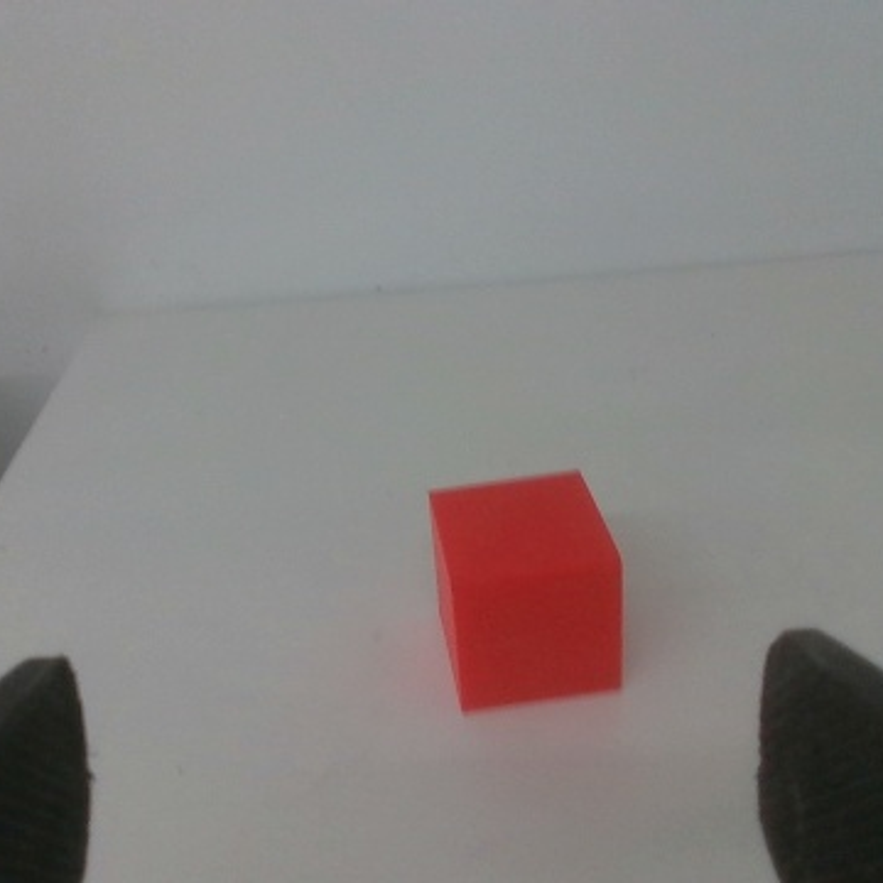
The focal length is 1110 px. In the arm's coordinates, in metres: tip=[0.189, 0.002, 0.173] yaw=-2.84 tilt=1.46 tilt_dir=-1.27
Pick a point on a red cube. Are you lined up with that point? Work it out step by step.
Red cube: pixel (526, 589)
Spot straight below the gripper: below the image
Gap right in the image ≈ 0.023 m
Gap up in the image ≈ 0.173 m
Image right, in the arm's axes = (cos(yaw), sin(yaw)) = (cos(-2.84), sin(-2.84)) = (-0.955, -0.297)
Image up, in the arm's axes = (-sin(yaw), cos(yaw)) = (0.297, -0.955)
Move = gap right × image right + gap up × image up = 0.023 × (-0.955, -0.297) + 0.173 × (0.297, -0.955) = (0.029, -0.172) m
Target = tip + move = (0.189, 0.002) + (0.029, -0.172) = (0.218, -0.170) m
Distance to move = √(0.029² + (-0.172)²) = 0.174 m
Lined up (within 0.02 m)? 0.174 ≥ 0.02, so no
